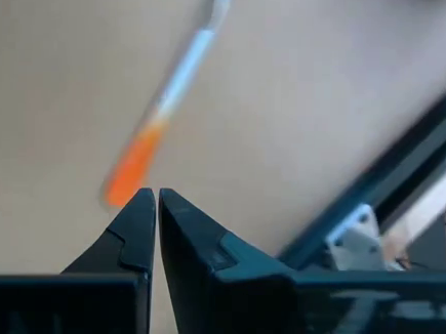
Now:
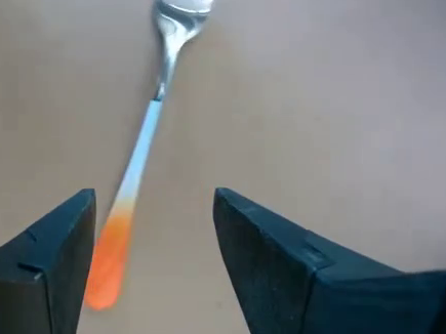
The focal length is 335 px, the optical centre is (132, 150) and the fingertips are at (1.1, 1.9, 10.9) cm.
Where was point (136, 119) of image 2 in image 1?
[183, 39]
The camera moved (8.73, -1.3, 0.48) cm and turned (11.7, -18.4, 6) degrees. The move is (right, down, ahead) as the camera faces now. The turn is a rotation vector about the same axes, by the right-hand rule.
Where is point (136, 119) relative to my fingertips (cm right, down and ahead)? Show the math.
Same point in image 1: (183, 39)
Lens distortion: small
Corrected for the turn = (183, 39) rotated by (-11.7, 18.4, -6) degrees = (288, 94)
Parallax in x = 288 − 136 = 152 px
Pixels from centre = 288 − 132 = 156 px
Depth = (focal length × move right − pixels from centre × move ahead) / parallax = (335 × 8.73 − 156 × 0.48) / 152 = (2924.55 − 74.88) / 152 = 2849.67 / 152 = 18.7 cm
Right of the camera = (x − centre x) × depth / focal length = (136 − 132) × 18.7 / 335 = 0.2 cm
Down from the camera = (y − centre y) × depth / focal length = (119 − 150) × 18.7 / 335 = -1.7 cm
Offset = (right, down, depth) − fingertips = (0.2, -1.7, 18.7) − (1.1, 1.9, 10.9) = (-0.9, -3.6, 7.8) cm
Would closing now pinch that exact spot? no
